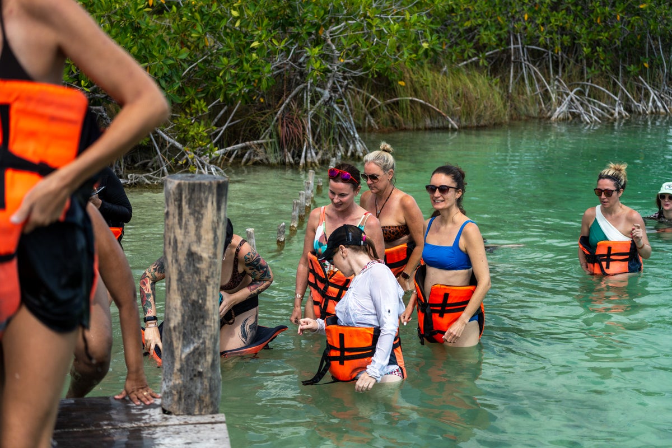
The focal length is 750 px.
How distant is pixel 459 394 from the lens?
5.48 m

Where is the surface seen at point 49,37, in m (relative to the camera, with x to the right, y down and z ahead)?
(-0.73, -0.48, 1.92)

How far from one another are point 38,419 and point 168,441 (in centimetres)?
110

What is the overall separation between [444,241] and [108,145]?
425 centimetres

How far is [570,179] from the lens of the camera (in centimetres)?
1491

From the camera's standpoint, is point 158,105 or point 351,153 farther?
point 351,153

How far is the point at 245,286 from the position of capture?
18.6ft

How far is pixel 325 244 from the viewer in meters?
6.09

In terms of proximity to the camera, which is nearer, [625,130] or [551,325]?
[551,325]

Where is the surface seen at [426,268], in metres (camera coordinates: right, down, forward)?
(0.74, 0.36, 6.12)

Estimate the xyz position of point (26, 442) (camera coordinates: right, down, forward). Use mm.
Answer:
(-848, 597, 2047)

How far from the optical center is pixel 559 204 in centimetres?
1256

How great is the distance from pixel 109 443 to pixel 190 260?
2.68ft

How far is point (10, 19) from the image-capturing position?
189 cm

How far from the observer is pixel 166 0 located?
44.7 feet

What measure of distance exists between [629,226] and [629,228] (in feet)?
0.08

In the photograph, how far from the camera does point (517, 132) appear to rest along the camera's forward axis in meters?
22.0

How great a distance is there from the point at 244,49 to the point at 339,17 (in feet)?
8.16

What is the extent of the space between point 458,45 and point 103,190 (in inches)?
770

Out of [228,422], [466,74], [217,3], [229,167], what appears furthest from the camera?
[466,74]

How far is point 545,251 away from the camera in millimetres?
9547

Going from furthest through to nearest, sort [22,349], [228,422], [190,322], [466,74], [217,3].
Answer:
1. [466,74]
2. [217,3]
3. [228,422]
4. [190,322]
5. [22,349]

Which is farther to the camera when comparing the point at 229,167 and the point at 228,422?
the point at 229,167
